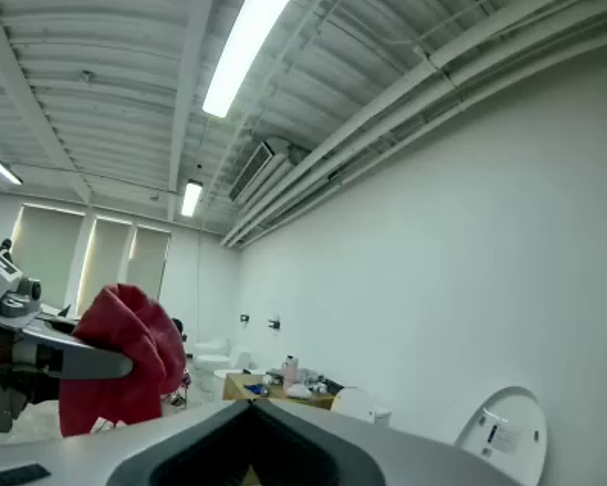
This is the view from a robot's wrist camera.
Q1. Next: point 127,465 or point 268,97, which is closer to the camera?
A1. point 127,465

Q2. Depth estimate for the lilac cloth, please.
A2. not in frame

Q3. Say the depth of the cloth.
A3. about 0.16 m

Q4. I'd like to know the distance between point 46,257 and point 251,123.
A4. about 4.66 m

